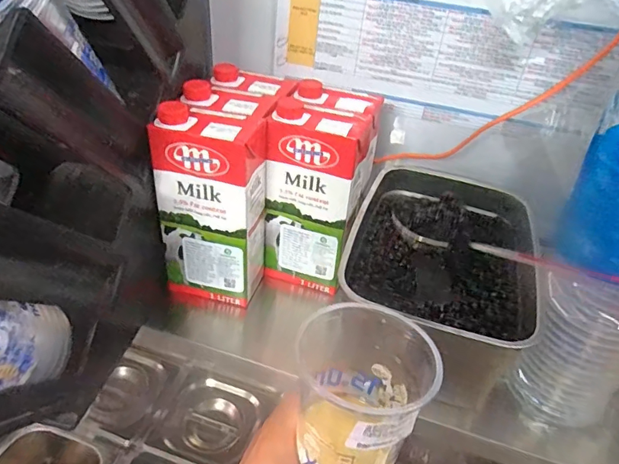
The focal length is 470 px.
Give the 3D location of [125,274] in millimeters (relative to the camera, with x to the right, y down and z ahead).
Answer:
(-171, 39, 438)

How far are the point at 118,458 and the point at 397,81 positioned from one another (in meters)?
0.687

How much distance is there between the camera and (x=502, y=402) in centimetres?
50.1

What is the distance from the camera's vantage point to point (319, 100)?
494 mm

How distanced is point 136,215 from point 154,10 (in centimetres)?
17.8

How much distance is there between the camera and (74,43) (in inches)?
13.08

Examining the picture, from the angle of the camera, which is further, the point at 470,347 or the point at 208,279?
the point at 208,279

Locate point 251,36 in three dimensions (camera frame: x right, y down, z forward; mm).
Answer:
(-77, -258, 623)

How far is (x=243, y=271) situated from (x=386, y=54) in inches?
12.72

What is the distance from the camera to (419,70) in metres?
0.590

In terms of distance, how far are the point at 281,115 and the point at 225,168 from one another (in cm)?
7.4

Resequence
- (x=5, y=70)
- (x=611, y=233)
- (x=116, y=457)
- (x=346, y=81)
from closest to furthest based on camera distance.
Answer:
(x=5, y=70), (x=611, y=233), (x=346, y=81), (x=116, y=457)

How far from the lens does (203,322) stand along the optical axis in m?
0.537

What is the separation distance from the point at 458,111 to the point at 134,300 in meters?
0.449

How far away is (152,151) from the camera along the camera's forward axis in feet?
1.398

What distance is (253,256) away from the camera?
0.500 m

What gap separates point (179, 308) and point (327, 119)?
0.270 metres

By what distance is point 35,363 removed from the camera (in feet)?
1.139

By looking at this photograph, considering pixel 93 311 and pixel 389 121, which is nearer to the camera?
pixel 93 311

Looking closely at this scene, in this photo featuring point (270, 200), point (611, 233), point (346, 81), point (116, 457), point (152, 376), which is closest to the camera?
point (611, 233)

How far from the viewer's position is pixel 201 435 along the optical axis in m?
0.767

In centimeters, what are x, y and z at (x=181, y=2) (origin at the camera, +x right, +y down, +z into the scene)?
(-11.9, -21.3, 43.8)

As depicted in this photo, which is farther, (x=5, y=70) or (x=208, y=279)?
(x=208, y=279)
